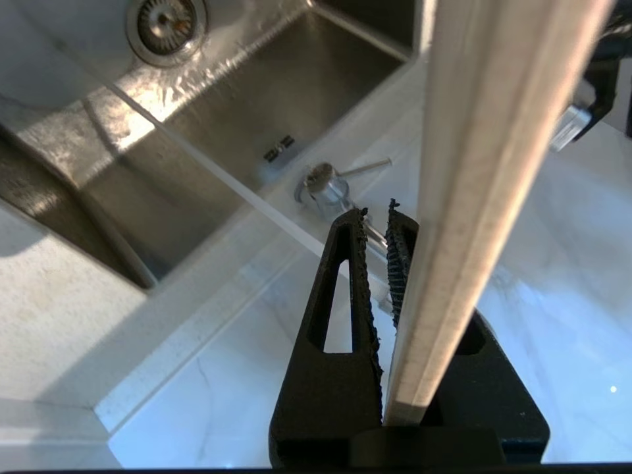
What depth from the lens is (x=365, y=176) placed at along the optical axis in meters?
0.662

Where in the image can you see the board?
[482, 197]

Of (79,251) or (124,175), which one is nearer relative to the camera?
(79,251)

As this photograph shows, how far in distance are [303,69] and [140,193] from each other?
11.97 inches

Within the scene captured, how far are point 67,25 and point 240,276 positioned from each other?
361 millimetres

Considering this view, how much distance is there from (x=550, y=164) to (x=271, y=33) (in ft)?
1.615

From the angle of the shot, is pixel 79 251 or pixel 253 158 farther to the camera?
pixel 253 158

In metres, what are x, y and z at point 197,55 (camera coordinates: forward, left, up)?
(0.614, 0.170, 0.259)

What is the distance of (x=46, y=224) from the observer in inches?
14.54

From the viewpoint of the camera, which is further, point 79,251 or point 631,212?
point 631,212

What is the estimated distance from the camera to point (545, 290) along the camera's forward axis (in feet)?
1.868

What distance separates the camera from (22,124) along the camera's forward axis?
0.492m

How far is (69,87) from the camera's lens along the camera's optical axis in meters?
0.510

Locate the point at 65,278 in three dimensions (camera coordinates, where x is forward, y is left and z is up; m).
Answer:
(0.403, 0.232, -0.038)

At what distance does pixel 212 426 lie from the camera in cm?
55.1

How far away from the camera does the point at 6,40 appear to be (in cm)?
43.8

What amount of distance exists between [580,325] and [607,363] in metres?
0.055

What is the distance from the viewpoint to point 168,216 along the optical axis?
1.889 ft
